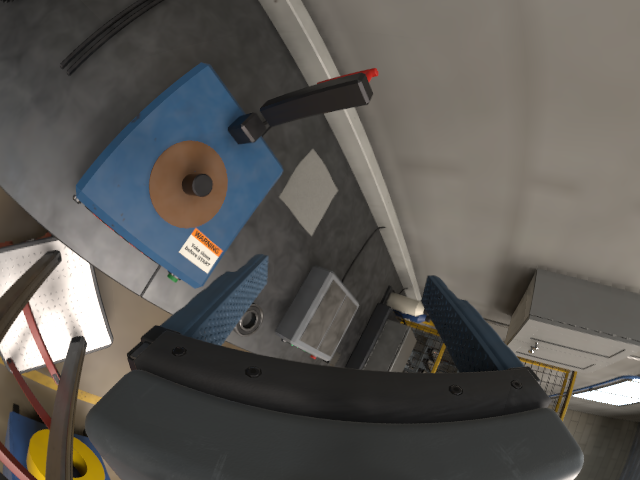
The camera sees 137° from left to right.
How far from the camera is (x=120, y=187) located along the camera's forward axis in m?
0.295

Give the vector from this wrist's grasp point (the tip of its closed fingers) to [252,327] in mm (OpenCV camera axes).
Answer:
(-191, 189, 428)

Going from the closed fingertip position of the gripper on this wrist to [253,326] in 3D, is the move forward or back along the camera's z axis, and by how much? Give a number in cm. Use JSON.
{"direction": "forward", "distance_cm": 43.0}

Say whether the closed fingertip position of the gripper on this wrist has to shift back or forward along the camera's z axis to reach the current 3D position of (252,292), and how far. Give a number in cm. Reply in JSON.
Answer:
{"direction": "back", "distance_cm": 3.1}

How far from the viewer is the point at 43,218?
0.257 m

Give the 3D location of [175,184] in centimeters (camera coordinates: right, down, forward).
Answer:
(-22.0, -8.4, 35.9)

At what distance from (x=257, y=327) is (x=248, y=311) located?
0.210ft

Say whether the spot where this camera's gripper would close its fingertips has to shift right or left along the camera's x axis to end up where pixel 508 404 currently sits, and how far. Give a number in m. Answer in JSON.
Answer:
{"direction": "right", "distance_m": 0.034}

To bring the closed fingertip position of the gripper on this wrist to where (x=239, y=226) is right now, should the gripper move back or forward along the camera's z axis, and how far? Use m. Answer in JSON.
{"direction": "forward", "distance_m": 0.269}

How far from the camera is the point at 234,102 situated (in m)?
0.406

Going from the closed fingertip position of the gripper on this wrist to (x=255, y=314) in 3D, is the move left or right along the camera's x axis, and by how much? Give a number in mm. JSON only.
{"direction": "left", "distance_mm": 182}

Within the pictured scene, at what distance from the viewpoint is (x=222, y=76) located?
0.455m

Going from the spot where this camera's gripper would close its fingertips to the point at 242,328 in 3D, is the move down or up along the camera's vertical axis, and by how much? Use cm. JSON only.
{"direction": "down", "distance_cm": 18.4}

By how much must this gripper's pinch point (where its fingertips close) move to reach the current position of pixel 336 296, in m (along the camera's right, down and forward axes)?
(0.029, 0.140, 0.591)

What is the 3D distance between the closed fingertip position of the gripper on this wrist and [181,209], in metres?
0.302

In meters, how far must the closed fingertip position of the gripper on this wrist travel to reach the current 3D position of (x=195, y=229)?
0.304

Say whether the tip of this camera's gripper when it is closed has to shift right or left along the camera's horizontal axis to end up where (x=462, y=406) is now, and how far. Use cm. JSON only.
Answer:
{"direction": "right", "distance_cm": 1.8}

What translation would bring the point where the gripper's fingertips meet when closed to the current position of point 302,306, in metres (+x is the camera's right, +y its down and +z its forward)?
(-0.070, 0.156, 0.528)

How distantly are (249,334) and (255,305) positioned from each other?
0.263ft

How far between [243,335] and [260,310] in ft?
0.254
